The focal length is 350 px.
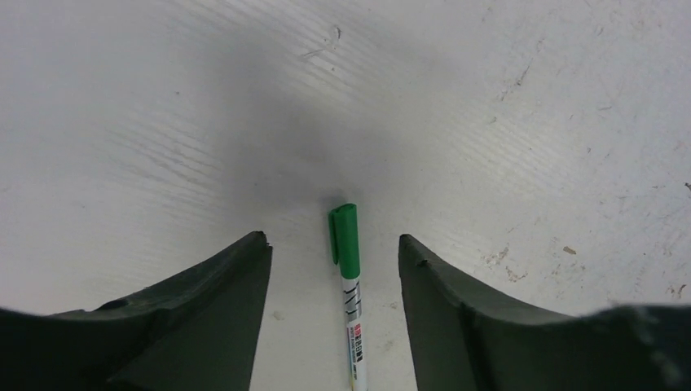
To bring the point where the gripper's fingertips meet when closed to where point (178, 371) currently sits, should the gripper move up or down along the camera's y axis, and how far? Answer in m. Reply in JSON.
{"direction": "down", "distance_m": 0.018}

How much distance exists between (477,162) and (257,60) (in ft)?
0.407

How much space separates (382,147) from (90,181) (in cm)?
13.7

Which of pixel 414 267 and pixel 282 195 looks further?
pixel 282 195

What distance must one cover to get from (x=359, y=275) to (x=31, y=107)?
0.169 meters

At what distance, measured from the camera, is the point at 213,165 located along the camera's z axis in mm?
165

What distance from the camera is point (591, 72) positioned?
186 millimetres

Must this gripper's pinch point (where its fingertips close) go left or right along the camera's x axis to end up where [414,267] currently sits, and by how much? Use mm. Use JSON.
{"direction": "right", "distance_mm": 27}

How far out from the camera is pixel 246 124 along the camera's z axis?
161 mm

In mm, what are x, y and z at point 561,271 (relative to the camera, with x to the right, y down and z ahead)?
(149, 49, 239)

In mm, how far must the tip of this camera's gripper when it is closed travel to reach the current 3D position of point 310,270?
55

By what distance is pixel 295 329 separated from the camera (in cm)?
21.2

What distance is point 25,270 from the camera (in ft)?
0.547

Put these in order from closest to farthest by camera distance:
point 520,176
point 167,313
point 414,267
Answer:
1. point 167,313
2. point 414,267
3. point 520,176

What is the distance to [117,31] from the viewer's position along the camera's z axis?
139 mm

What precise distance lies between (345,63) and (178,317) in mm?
129

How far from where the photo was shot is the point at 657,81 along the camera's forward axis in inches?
7.75

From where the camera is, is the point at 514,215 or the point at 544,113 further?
the point at 514,215

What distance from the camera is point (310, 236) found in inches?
7.49

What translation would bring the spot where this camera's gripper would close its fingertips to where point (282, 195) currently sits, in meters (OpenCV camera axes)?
(-0.026, -0.019, 0.028)

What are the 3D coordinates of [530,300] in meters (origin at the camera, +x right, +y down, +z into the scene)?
(0.131, 0.070, 0.244)

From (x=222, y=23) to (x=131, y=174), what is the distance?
0.258ft

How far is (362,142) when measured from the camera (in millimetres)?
175

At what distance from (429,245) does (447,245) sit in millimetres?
12

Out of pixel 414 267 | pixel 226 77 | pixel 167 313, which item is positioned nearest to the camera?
pixel 167 313

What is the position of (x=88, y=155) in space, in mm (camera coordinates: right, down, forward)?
(-112, -19, 153)

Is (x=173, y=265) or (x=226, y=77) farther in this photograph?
(x=173, y=265)
